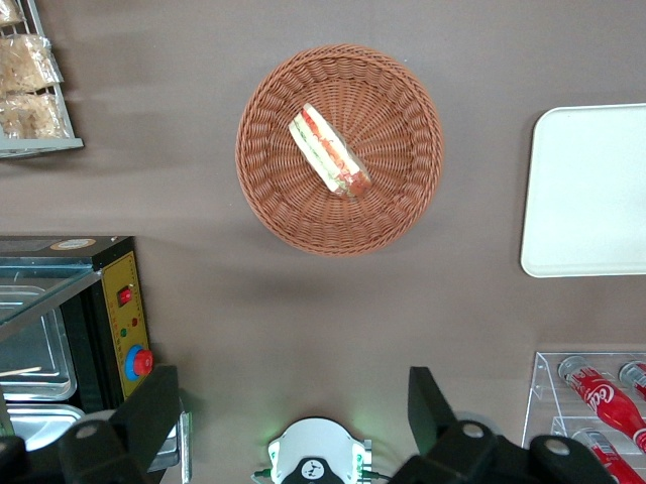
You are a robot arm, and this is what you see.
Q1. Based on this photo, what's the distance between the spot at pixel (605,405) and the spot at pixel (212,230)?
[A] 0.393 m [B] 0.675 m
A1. B

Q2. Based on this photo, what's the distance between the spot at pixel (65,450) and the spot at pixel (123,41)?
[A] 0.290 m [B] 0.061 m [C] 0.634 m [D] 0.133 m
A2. C

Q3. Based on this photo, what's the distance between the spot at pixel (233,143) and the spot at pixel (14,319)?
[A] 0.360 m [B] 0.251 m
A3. A

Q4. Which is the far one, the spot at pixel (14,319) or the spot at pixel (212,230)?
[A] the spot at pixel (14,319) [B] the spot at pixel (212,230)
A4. B

